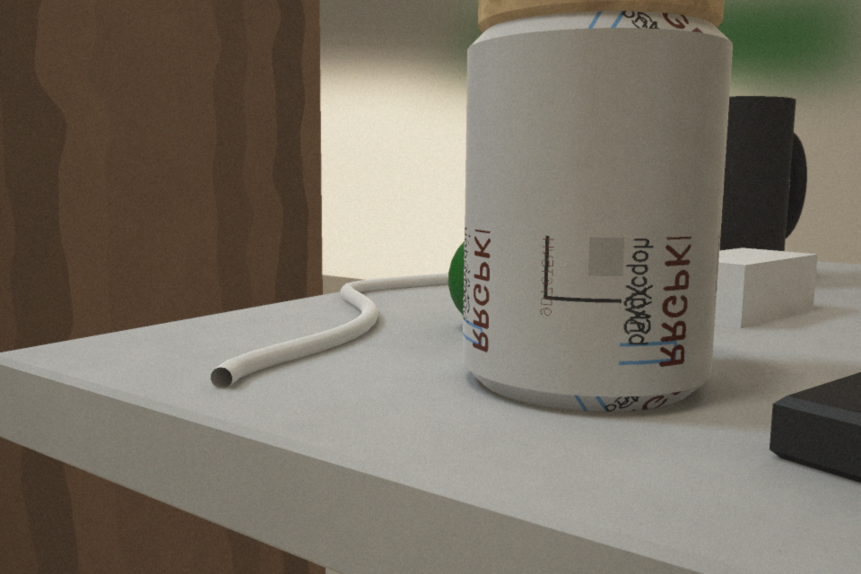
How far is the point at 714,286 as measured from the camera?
0.730ft

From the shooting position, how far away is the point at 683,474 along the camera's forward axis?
0.171 meters

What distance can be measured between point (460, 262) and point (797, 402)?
15.4 cm

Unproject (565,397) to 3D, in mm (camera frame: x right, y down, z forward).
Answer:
(36, 30, 212)

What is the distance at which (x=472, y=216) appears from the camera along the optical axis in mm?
228

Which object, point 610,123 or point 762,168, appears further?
point 762,168

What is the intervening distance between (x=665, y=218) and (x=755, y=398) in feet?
0.217

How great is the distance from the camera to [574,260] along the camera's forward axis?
0.204m

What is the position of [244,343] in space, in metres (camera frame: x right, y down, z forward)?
(-0.070, 0.021, 0.294)

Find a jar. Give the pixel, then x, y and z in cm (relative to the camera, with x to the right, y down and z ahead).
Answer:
[594, 199], at (4.2, -2.2, 20.1)

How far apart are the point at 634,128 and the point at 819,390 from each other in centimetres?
7.7

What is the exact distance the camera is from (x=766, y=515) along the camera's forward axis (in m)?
0.151

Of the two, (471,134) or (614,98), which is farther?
(471,134)

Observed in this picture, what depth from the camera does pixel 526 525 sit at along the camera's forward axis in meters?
0.152

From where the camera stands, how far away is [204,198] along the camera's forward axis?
2.475 feet

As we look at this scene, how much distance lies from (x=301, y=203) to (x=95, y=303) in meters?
0.263

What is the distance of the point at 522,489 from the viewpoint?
0.532 ft

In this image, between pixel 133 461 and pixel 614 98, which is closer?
pixel 614 98
